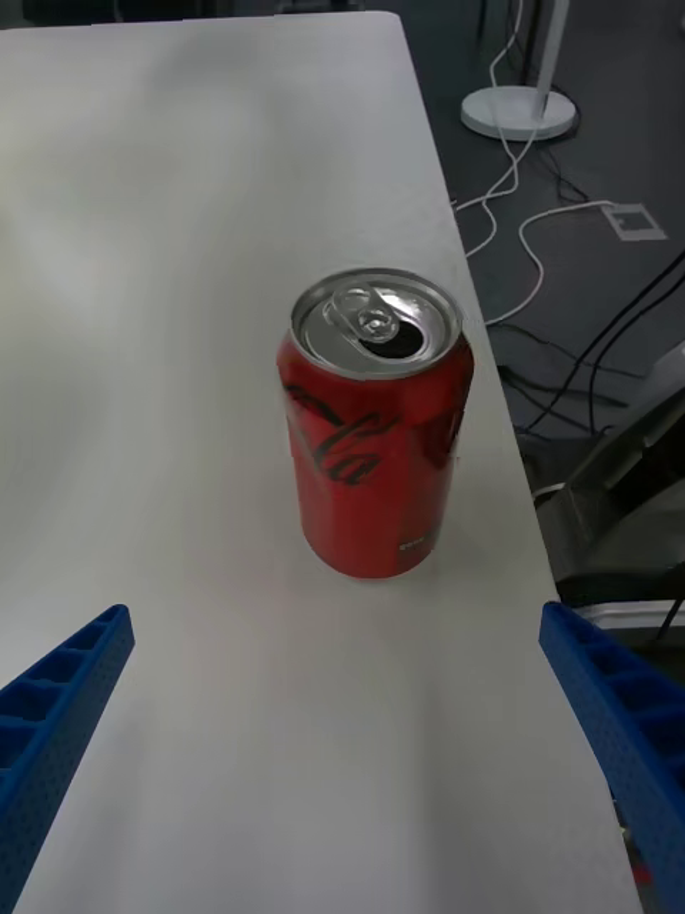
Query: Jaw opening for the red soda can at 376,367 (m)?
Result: 0.060 metres
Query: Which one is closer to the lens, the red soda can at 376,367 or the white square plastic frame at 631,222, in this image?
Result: the red soda can
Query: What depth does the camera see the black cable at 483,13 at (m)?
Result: 3.081 metres
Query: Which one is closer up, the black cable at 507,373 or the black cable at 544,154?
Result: the black cable at 507,373
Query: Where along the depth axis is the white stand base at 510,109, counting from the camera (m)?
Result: 2.296 metres
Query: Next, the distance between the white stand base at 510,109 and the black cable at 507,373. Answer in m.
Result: 1.529 metres
